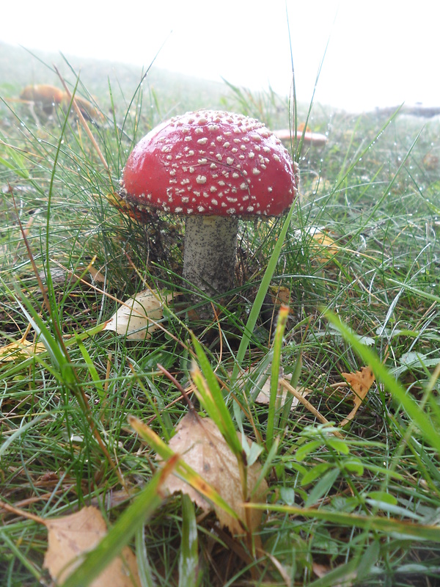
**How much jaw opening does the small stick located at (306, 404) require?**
About 0.1 inches.

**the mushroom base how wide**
About 1.2 inches.

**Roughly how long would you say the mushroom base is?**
About 2.3 inches.

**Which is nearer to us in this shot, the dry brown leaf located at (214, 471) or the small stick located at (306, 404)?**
The dry brown leaf.

